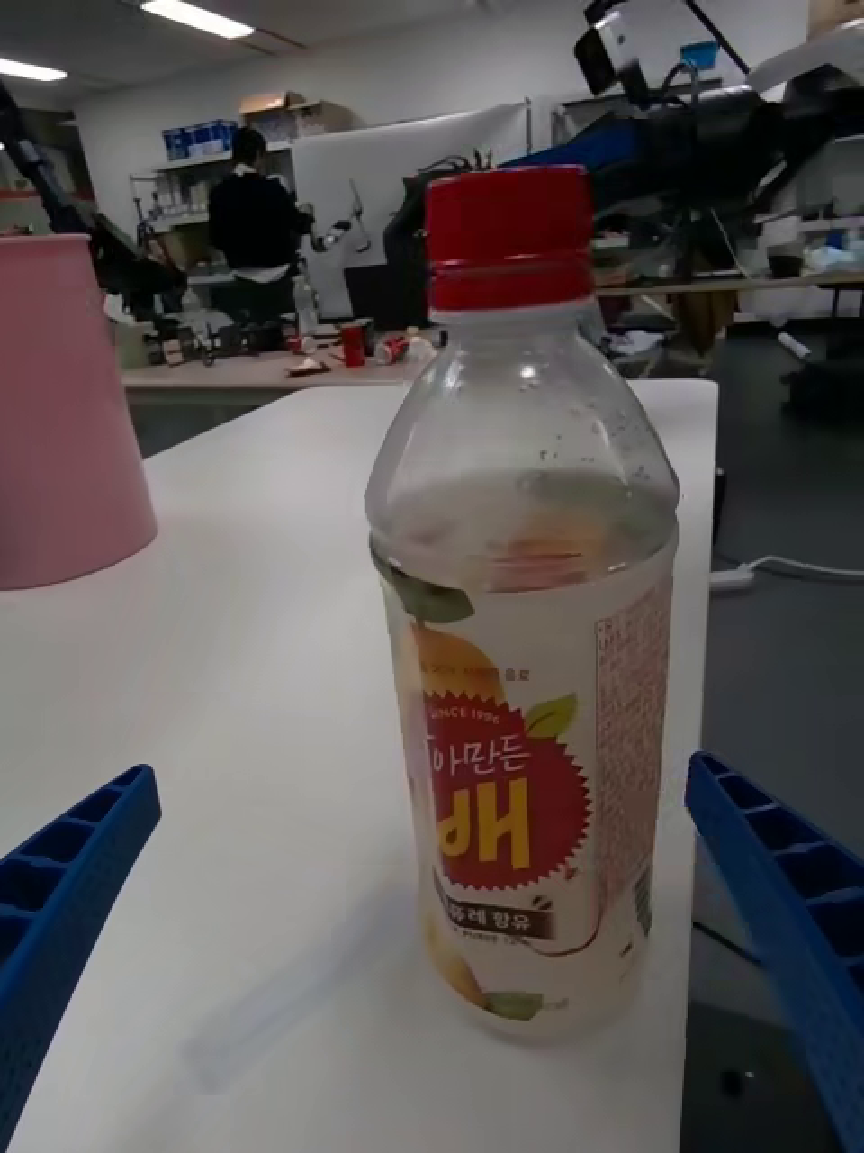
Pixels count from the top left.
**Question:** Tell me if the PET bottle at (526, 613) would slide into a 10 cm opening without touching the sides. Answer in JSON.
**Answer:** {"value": true}

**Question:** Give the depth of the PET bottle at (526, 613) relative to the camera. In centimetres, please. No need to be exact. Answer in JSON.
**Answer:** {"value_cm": 14}

